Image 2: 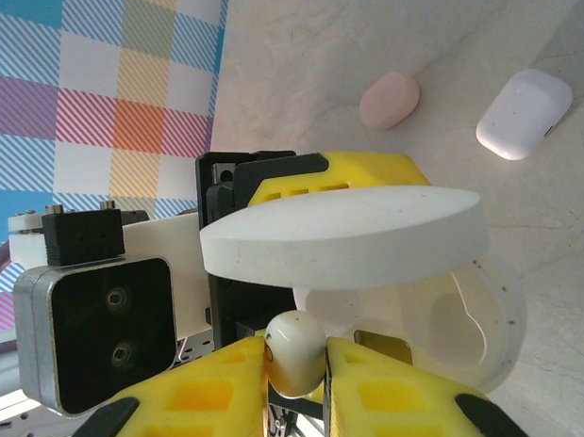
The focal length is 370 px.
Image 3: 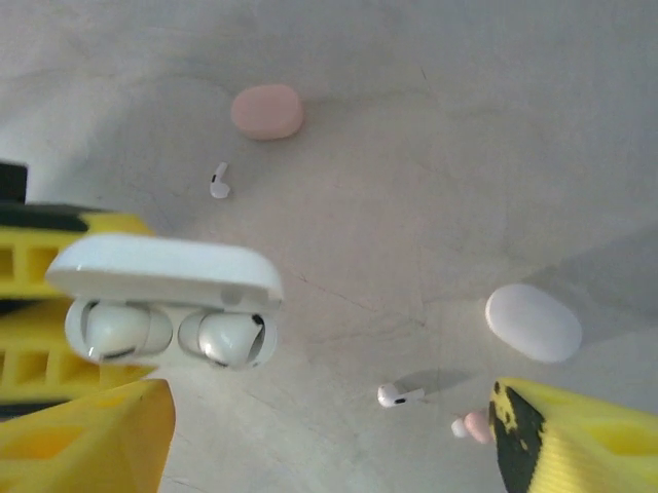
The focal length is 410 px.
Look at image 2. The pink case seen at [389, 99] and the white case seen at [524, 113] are 11.9 centimetres apart.
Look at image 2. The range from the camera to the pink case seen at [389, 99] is 34.3 centimetres.
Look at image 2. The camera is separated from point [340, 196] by 7.4 centimetres.
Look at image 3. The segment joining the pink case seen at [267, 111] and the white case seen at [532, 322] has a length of 25.0 centimetres.
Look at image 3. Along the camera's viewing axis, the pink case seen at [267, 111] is 32.7 centimetres out.
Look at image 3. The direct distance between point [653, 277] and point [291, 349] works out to 26.0 centimetres.
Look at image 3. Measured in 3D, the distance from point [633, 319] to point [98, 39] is 53.0 centimetres.
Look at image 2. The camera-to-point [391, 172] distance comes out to 10.6 centimetres.
